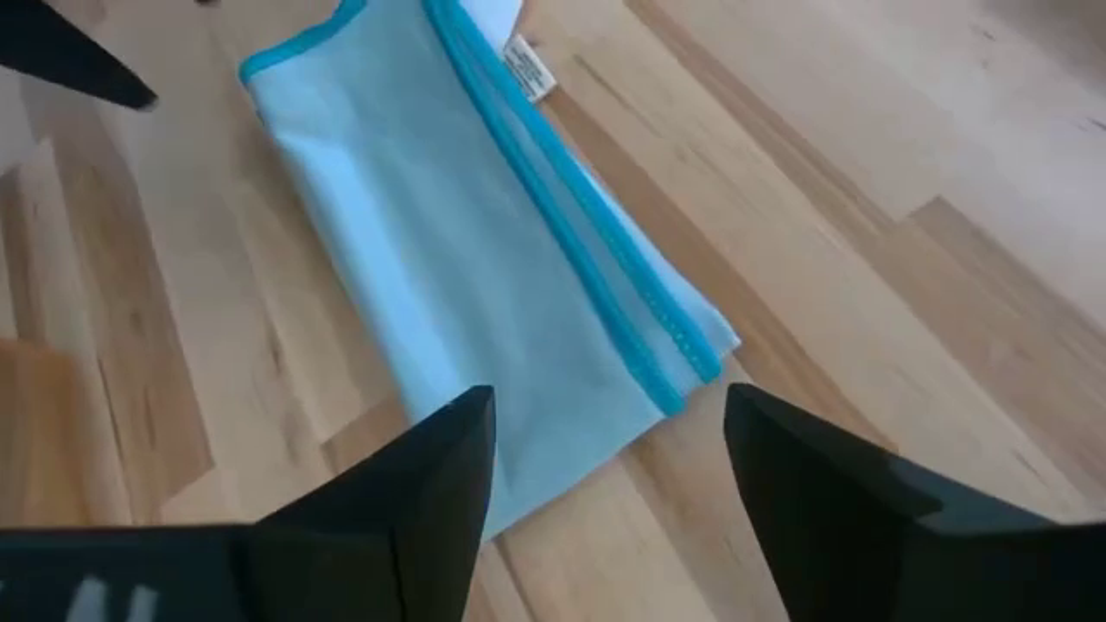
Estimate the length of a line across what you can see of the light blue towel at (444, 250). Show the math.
Real span ≈ 9.1 cm
Edge pixels: (358, 306), (577, 165)
Apparent span = √((577 - 358)² + (306 - 165)²) = 260 px
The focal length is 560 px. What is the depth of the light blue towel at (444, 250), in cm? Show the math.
Depth = focal length × real span / apparent span = 560 × 9.1 / 260 = 19.6 cm
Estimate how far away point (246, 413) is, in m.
0.21
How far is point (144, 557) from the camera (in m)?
0.04
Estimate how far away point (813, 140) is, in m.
0.17
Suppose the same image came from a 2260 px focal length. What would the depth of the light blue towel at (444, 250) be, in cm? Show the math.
Depth = focal length × real span / apparent span = 2260 × 9.1 / 260 = 79.1 cm
